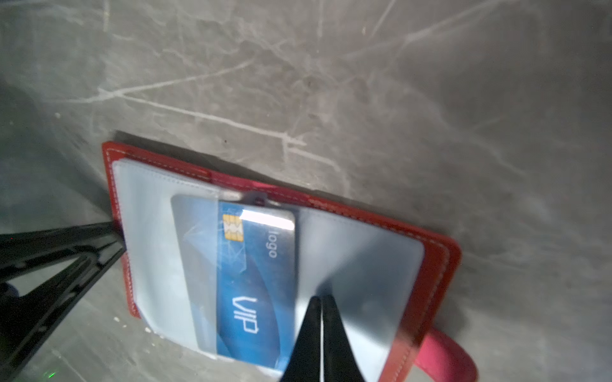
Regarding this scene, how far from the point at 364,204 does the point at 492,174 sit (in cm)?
4.3

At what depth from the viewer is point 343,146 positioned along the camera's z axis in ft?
0.260

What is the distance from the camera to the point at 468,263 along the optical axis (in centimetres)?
8.1

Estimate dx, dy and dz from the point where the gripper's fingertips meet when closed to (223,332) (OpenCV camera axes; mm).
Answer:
(-48, 19, 14)

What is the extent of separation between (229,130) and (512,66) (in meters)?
0.096

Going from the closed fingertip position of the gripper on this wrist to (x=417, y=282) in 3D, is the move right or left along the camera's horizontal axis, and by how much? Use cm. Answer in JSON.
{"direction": "right", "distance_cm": 3.9}

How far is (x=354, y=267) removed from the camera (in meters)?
0.087

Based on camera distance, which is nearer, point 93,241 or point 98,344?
point 93,241

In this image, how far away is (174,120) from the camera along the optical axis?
0.093 metres

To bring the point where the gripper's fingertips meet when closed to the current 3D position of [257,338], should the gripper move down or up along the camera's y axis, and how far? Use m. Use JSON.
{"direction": "down", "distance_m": 0.019}

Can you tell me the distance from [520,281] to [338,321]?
68mm

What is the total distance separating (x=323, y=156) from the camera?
0.269 ft

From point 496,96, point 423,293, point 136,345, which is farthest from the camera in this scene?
point 136,345

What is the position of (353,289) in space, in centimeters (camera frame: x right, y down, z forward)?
(1.6, 4.0, 9.0)

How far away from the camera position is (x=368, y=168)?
3.13 inches

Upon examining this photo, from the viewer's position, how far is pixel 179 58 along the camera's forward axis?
84 mm

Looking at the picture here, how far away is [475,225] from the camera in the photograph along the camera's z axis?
0.077 meters

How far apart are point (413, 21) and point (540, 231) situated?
0.077m

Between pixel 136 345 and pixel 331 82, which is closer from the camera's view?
pixel 331 82

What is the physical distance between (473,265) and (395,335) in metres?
0.042

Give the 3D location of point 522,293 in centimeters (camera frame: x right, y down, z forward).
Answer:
(7.7, 3.7, 8.0)

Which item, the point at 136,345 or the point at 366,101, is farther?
the point at 136,345

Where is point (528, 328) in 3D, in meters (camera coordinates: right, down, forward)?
(0.082, 0.052, 0.083)

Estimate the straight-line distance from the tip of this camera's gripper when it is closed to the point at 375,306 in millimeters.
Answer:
26

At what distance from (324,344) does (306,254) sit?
0.030 metres

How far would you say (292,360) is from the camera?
0.204 feet

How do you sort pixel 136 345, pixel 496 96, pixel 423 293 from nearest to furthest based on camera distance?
pixel 496 96 < pixel 423 293 < pixel 136 345
